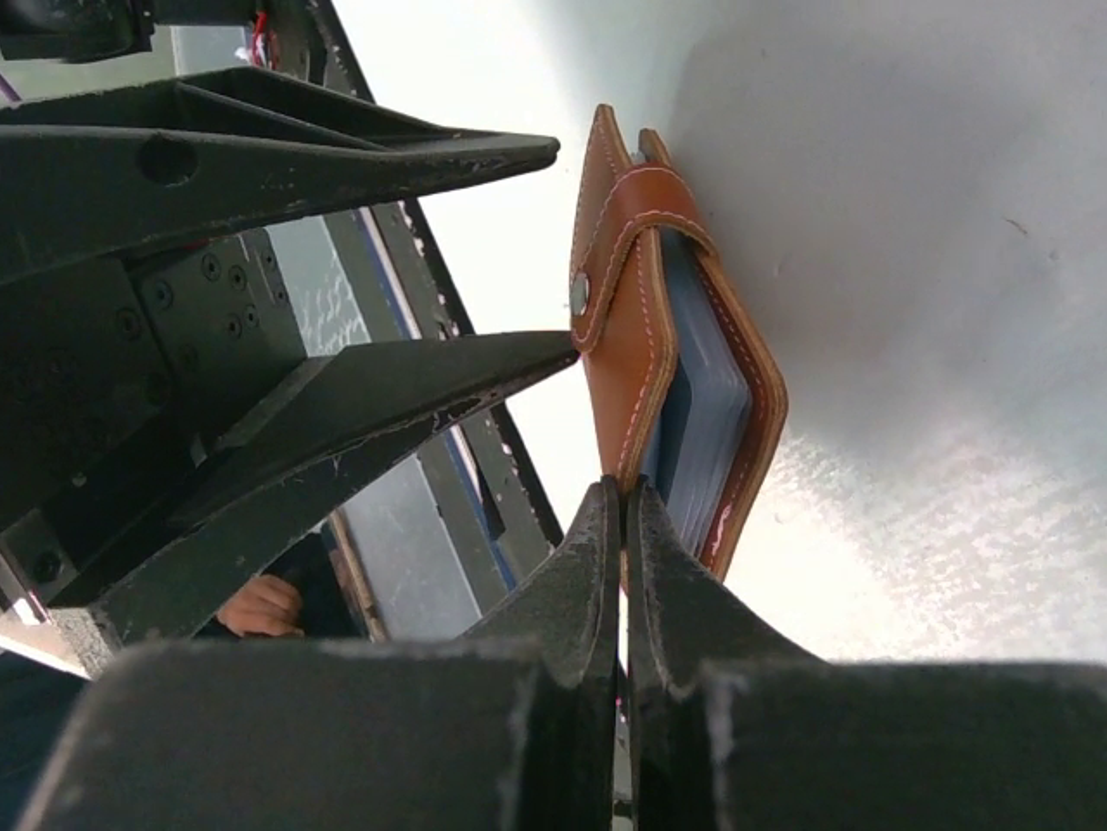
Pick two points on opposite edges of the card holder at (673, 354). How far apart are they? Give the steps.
Physical span ≈ 8.9 cm
Opposite edges: (633, 159), (726, 573)
Span in the image = √((726 − 633)² + (573 − 159)²) = 424 px
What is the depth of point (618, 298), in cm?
14.9
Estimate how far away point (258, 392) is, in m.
0.187
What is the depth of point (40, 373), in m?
0.129
